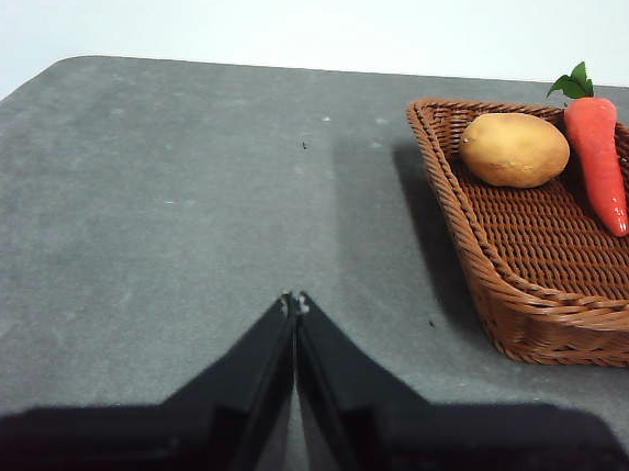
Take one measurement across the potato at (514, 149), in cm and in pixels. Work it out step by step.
Physical size ≈ 6.1 cm
Edge pixels: (514, 113), (514, 187)
Apparent size = 187 − 113 = 74 px
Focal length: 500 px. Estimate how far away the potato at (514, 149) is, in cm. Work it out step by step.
Depth = focal length × physical size ÷ apparent size = 500 × 6.1 ÷ 74 = 41.2 cm
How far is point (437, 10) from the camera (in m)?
0.678
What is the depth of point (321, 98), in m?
0.624
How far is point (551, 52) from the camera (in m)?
0.705
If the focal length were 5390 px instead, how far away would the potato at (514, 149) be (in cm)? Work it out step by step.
Depth = focal length × physical size ÷ apparent size = 5390 × 6.1 ÷ 74 = 444.3 cm
